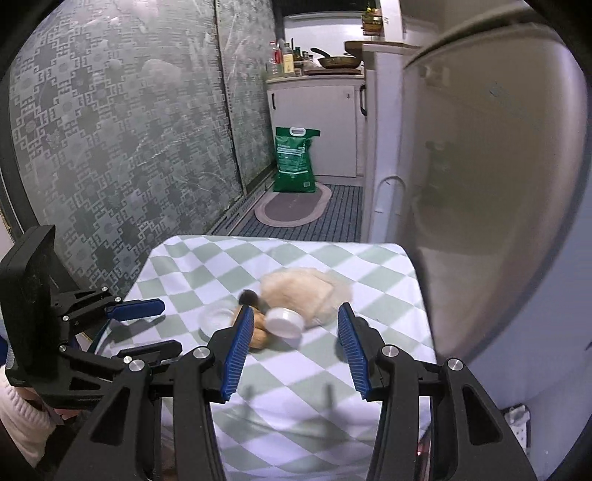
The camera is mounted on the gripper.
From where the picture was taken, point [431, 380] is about 63 mm away.
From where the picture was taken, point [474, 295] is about 102 mm away.
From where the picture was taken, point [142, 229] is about 572 mm away.
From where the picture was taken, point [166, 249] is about 268 mm away.
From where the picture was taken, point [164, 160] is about 608 mm away.
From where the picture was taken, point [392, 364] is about 70 mm away.
